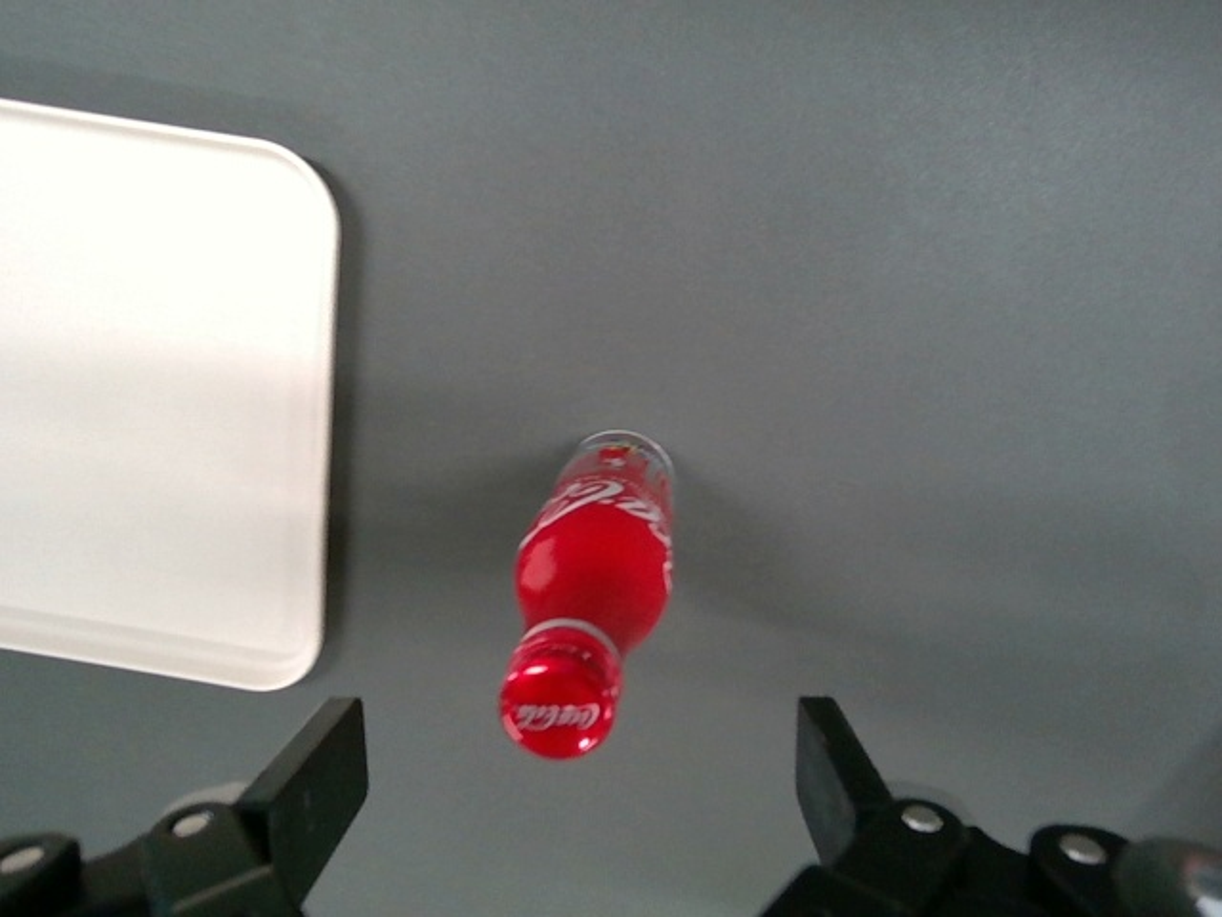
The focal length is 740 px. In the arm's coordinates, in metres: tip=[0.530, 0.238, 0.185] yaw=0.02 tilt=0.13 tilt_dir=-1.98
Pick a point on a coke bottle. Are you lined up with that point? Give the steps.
Coke bottle: at (596, 562)
Going straight down, the gripper lands at: (583, 667)
Offset right in the picture: about -0.001 m
Offset up in the picture: about 0.008 m
Picture right, in the arm's axes = (cos(yaw), sin(yaw)) = (cos(0.02), sin(0.02)) = (1.000, 0.020)
Picture up, in the arm's axes = (-sin(yaw), cos(yaw)) = (-0.020, 1.000)
Move = offset right * picture right + offset up * picture up = -0.001 * (1.000, 0.020) + 0.008 * (-0.020, 1.000) = (-0.001, 0.008) m
New position = tip + move = (0.530, 0.238) + (-0.001, 0.008) = (0.529, 0.246) m
Distance to move = sqrt((-0.001)^2 + 0.008^2) = 0.008 m
Lined up (within 0.02 m)? 0.008 < 0.02, so yes
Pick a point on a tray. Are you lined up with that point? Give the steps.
Tray: at (167, 253)
Going straight down, the gripper lands at: (583, 667)
Offset right in the picture: about -0.206 m
Offset up in the picture: about 0.104 m
Picture right, in the arm's axes = (cos(yaw), sin(yaw)) = (cos(0.02), sin(0.02)) = (1.000, 0.020)
Picture up, in the arm's axes = (-sin(yaw), cos(yaw)) = (-0.020, 1.000)
Move = offset right * picture right + offset up * picture up = -0.206 * (1.000, 0.020) + 0.104 * (-0.020, 1.000) = (-0.208, 0.100) m
New position = tip + move = (0.530, 0.238) + (-0.208, 0.100) = (0.322, 0.338) m
Distance to move = sqrt((-0.208)^2 + 0.100^2) = 0.231 m
Lined up (within 0.02 m)? 0.231 >= 0.02, so no
